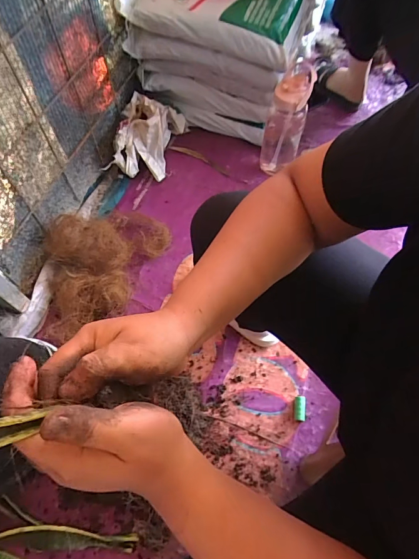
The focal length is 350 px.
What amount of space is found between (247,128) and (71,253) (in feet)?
2.294

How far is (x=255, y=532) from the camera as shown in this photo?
0.240 metres

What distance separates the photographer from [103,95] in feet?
3.359

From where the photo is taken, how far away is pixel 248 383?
82.9 centimetres

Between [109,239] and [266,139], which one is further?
[266,139]

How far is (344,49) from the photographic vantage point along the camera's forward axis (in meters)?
1.395

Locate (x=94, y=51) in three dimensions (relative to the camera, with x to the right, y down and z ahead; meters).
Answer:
(-0.294, -0.585, 0.905)

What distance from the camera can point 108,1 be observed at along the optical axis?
905 millimetres

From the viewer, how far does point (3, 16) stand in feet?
2.113

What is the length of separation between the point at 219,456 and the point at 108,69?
105.7 centimetres

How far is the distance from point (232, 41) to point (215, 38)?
4.5 centimetres

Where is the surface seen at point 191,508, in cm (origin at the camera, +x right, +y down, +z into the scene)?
(-1.2, 15.3, 23.8)

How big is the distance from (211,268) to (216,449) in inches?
22.38

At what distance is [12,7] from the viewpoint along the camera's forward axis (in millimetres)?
656

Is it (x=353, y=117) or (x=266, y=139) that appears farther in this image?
(x=353, y=117)

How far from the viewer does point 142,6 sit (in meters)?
0.907

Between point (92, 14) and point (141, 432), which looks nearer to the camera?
point (141, 432)

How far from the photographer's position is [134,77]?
1095 mm

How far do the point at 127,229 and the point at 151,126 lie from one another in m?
0.309

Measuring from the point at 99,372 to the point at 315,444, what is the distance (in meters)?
0.675

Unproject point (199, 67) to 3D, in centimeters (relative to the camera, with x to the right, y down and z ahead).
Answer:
(-2.8, -61.0, 102.1)

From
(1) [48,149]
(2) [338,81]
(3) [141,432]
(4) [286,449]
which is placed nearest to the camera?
(3) [141,432]

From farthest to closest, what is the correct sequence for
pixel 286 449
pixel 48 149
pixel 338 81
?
1. pixel 338 81
2. pixel 48 149
3. pixel 286 449
